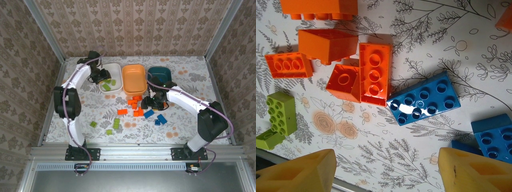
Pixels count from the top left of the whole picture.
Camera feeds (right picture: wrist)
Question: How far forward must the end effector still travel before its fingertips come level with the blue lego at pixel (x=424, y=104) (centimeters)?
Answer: 6.0

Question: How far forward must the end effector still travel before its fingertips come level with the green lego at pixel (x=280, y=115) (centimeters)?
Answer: 12.2

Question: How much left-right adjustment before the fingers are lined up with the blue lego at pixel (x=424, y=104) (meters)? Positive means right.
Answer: 0.036

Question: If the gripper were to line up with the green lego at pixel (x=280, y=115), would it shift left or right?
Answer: left

